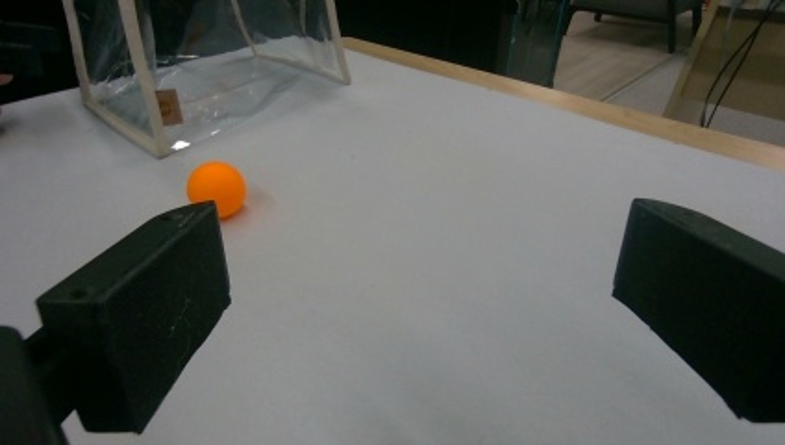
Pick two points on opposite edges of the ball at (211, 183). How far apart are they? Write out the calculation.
Actual span ≈ 4.2 cm
Opposite edges: (191, 171), (245, 203)
Apparent span = √((245 − 191)² + (203 − 171)²) = 63 px
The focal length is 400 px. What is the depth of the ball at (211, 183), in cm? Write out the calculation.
Depth = focal length × actual span / apparent span = 400 × 4.2 / 63 = 26.7 cm
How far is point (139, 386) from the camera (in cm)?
6.2
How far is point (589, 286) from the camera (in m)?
0.236
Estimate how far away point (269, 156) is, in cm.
36.6
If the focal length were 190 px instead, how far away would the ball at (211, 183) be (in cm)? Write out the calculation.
Depth = focal length × actual span / apparent span = 190 × 4.2 / 63 = 12.7 cm
